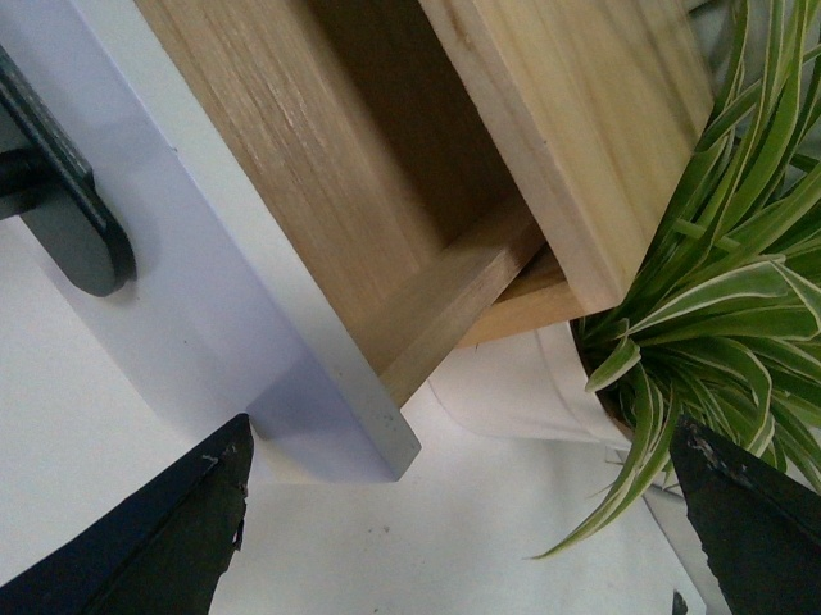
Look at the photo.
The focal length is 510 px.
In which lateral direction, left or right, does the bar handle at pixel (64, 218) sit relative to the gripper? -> left
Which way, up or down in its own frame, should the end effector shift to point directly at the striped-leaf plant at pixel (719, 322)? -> down
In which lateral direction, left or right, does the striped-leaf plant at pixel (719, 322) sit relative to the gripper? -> right
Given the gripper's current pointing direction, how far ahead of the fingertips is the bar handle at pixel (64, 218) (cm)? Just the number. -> 1.0
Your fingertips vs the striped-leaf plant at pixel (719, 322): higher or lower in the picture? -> lower
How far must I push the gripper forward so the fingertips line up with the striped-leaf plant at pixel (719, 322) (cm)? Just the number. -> 12.9
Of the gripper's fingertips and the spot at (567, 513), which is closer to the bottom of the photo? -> the spot at (567, 513)
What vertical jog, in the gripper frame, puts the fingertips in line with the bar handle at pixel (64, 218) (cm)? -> up: 4.0
